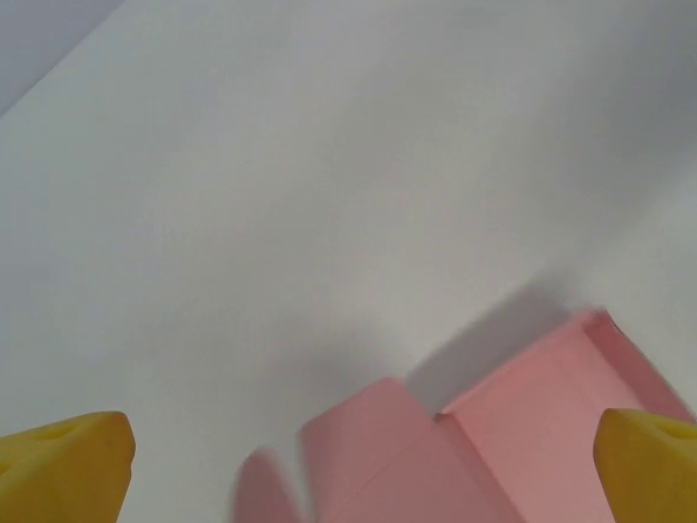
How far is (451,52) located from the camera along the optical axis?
0.35 meters

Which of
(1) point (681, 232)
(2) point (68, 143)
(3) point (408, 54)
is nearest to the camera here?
(1) point (681, 232)

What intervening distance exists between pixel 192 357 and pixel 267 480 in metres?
0.10

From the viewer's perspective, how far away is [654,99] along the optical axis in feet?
1.02

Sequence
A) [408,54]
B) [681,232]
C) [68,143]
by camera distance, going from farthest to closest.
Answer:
[68,143], [408,54], [681,232]

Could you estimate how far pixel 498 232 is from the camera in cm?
31.1

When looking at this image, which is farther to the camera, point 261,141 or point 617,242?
point 261,141

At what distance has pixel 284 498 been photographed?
29.8 cm

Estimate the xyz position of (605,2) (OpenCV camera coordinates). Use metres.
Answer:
(0.187, -0.188, 0.335)

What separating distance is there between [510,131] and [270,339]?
0.23 meters

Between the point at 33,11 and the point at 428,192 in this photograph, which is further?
the point at 33,11

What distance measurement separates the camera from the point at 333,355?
1.030ft

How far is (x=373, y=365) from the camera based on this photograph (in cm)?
30.7

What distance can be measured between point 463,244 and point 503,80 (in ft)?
0.42

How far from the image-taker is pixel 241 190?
0.36 metres

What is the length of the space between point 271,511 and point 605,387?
0.23m

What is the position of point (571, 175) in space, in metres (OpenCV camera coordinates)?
(0.151, -0.058, 0.311)

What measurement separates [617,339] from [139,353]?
1.082 ft

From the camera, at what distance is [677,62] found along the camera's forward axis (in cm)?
31.4

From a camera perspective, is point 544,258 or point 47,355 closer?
point 544,258

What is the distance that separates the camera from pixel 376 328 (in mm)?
313

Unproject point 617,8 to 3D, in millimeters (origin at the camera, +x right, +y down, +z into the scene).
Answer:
(195, -183, 332)

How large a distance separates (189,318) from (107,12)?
311 mm
